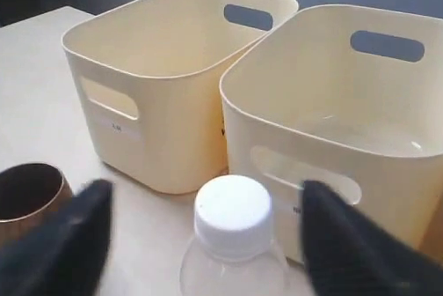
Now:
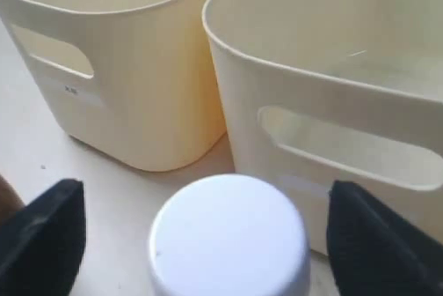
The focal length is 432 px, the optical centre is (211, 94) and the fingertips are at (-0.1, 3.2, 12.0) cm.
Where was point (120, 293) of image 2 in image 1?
[143, 279]
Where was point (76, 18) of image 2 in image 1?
[136, 79]
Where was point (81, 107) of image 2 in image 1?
[122, 141]
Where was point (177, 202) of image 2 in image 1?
[209, 187]
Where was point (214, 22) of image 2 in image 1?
[227, 89]
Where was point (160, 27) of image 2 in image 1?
[190, 90]
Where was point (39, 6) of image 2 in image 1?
[110, 68]
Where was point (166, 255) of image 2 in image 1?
[205, 206]
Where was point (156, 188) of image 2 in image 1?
[170, 206]
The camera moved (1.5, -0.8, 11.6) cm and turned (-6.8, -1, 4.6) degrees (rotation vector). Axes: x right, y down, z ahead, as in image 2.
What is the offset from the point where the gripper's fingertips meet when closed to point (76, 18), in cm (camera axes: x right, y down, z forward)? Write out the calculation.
In image 1: (136, 79)
Lens distortion: small
Without the rotation = (136, 79) rotated by (6.8, 1, -4.6) degrees = (140, 33)
Disparity in x = 140 - 76 = 64 px
Pixels from centre = 140 - 211 = -71 px
Depth = (focal length * move right - pixels from centre * move ahead) / disparity = (432 * 1.5 - (-71) * 11.6) / 64 = (648 - (-823.6)) / 64 = 1471.6 / 64 = 23.0 cm
Right of the camera = (x - centre x) * depth / focal length = (76 - 211) * 23.0 / 432 = -7.2 cm
Down from the camera = (y - centre y) * depth / focal length = (18 - 94) * 23.0 / 432 = -4.0 cm
Offset = (right, down, depth) - fingertips = (-7.2, -4.0, 23.0) - (-0.1, 3.2, 12.0) = (-7.1, -7.2, 11.0) cm
Would the fingertips close on that exact spot? no
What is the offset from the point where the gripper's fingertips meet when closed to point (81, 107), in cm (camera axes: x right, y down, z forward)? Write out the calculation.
In image 1: (122, 141)
Lens distortion: small
Without the rotation = (122, 141) rotated by (6.8, 1, -4.6) degrees = (132, 96)
Disparity in x = 132 - 81 = 51 px
Pixels from centre = 132 - 211 = -79 px
Depth = (focal length * move right - pixels from centre * move ahead) / disparity = (432 * 1.5 - (-79) * 11.6) / 51 = (648 - (-916.4)) / 51 = 1564.4 / 51 = 30.7 cm
Right of the camera = (x - centre x) * depth / focal length = (81 - 211) * 30.7 / 432 = -9.2 cm
Down from the camera = (y - centre y) * depth / focal length = (107 - 94) * 30.7 / 432 = 0.9 cm
Offset = (right, down, depth) - fingertips = (-9.2, 0.9, 30.7) - (-0.1, 3.2, 12.0) = (-9.1, -2.3, 18.7) cm
Would the fingertips close on that exact spot? no
